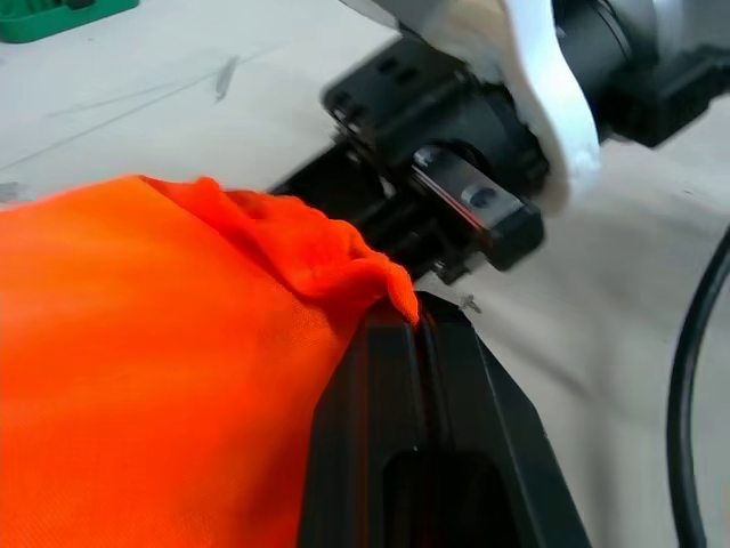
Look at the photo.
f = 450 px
Question: Which is further into the scene, the point at x=681, y=114 or the point at x=34, y=161?
Answer: point at x=34, y=161

Question: What depth would a depth sensor at the camera report for the point at x=405, y=206 in millimeters? Number only.
Answer: 108

Question: Taking depth into account, what's the distance between the point at x=34, y=161 and the point at x=471, y=29 in millimeters? Number only.
Answer: 213

Question: Depth reading at the point at x=536, y=440 in millimeters? Number only.
Answer: 60

Question: What's the 3D distance the point at x=681, y=114 to the point at x=405, y=206 in millimeters? Number only.
Answer: 68

Question: what is distance between the point at x=370, y=214 and the point at x=594, y=107
Use millimeters. Number only.
Answer: 61

Question: Estimate depth: the point at x=471, y=29. Use millimeters. Number only.
Answer: 94

